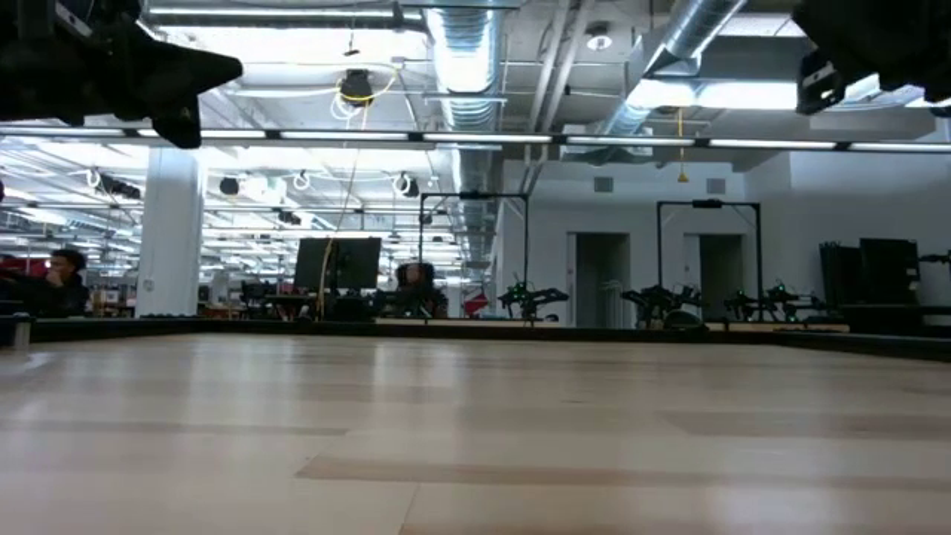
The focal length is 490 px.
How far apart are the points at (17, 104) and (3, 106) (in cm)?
1.0
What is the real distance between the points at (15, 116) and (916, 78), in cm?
69.1
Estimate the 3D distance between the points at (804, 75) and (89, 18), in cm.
59.6
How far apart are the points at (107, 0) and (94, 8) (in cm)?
1.6
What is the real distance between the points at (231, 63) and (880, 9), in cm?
48.5
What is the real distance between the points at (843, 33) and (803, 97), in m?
0.11
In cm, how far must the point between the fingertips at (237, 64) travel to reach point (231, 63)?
0.6
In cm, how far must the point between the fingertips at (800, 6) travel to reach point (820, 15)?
1.6
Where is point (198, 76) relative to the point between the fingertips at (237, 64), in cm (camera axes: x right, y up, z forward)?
-2.3, -1.5, -1.5
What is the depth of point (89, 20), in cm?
36.1
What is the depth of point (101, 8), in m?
0.38
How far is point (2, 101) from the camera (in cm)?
36.1
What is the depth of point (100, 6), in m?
0.38
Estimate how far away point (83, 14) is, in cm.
35.8
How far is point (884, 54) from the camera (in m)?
0.34
